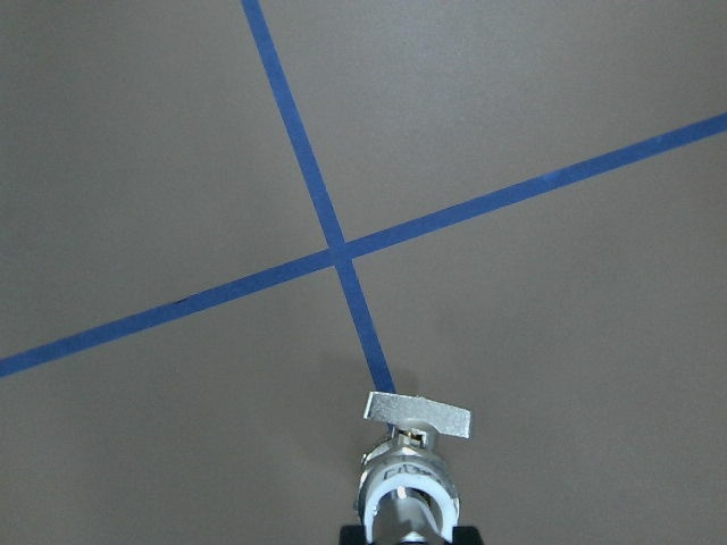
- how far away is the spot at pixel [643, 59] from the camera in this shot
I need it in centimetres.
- Around 30.1cm.
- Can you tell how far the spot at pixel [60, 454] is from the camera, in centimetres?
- Around 28.6cm.
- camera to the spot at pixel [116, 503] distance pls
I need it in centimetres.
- Around 28.2cm.
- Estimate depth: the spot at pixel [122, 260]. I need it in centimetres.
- Around 29.9cm.
